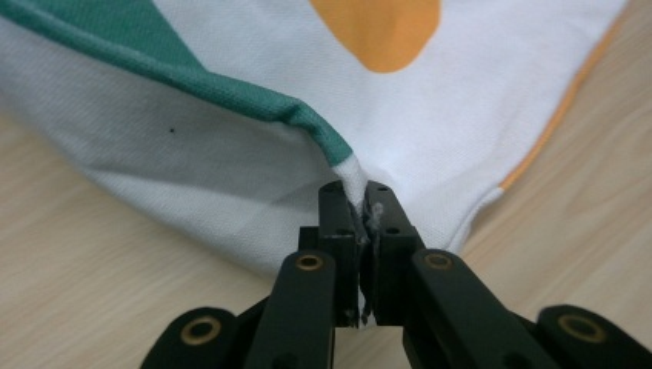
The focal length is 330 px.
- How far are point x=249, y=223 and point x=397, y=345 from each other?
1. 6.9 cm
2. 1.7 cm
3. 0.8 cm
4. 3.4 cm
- 1.
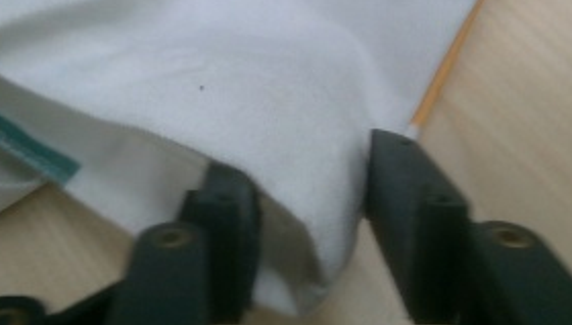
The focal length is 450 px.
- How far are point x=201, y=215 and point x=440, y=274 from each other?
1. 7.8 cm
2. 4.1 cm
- 2.
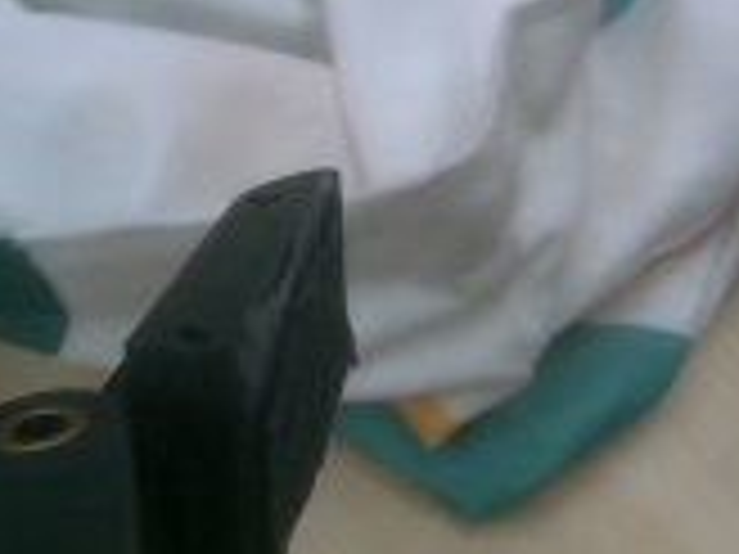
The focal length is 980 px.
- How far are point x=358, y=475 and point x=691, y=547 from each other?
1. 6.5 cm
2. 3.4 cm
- 1.
